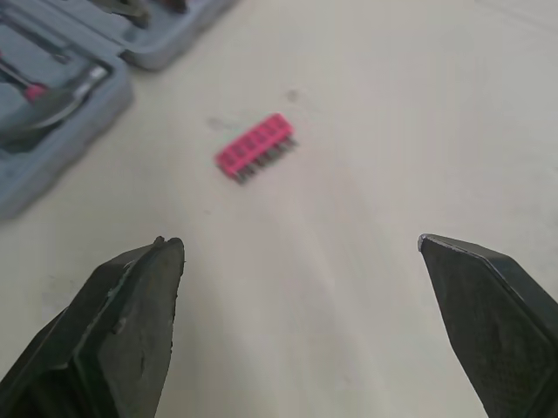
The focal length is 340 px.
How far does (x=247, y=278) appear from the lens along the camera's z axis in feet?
0.56

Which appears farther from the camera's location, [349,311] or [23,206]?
[23,206]

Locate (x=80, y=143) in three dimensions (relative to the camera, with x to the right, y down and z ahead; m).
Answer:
(-0.117, -0.039, 0.197)

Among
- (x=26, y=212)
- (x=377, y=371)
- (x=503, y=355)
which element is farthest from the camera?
(x=26, y=212)

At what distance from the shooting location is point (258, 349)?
0.15m

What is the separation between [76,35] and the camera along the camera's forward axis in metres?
0.21

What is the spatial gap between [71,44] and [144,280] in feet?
0.70

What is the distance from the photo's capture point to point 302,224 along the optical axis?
0.592 ft

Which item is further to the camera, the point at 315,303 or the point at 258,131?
the point at 258,131

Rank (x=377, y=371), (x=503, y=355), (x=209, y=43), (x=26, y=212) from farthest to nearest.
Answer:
1. (x=209, y=43)
2. (x=26, y=212)
3. (x=377, y=371)
4. (x=503, y=355)

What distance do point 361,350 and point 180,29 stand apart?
0.22m

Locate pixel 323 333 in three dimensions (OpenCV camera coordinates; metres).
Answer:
(0.020, 0.057, 0.157)

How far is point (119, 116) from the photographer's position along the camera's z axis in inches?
8.16

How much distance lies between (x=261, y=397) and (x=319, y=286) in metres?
0.06

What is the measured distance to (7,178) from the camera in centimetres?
19.0

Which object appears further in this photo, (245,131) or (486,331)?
(245,131)

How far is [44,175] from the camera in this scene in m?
0.19

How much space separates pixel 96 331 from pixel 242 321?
0.11 m

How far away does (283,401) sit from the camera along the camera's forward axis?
0.480 ft

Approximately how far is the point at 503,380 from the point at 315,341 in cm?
9.9

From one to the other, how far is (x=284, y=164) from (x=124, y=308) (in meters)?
0.14

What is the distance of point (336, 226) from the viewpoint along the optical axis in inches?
7.02

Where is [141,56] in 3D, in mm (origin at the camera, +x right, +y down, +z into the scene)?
(-85, -95, 206)
